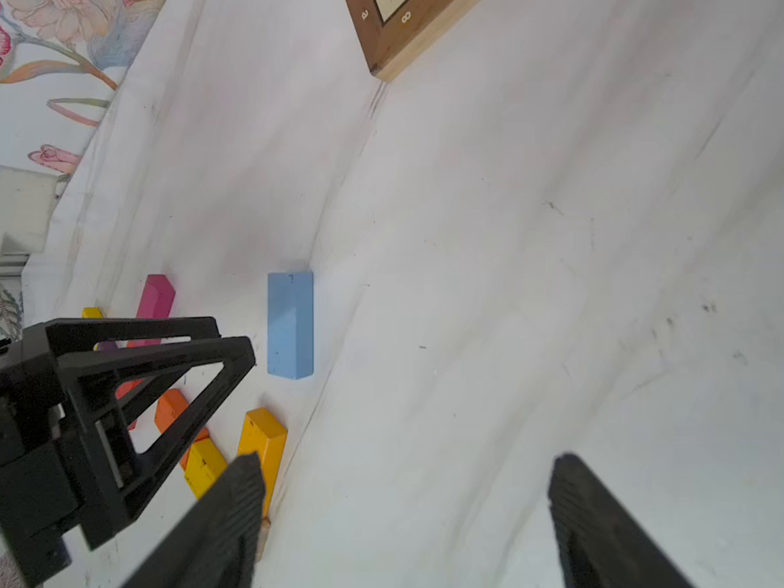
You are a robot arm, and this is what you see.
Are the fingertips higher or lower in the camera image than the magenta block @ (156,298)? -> Lower
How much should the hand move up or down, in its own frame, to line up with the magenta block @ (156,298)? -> Down: 13.4 cm
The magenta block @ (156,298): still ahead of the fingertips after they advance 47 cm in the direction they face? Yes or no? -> No
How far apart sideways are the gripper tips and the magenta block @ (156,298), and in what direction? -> Left: 21.6 cm
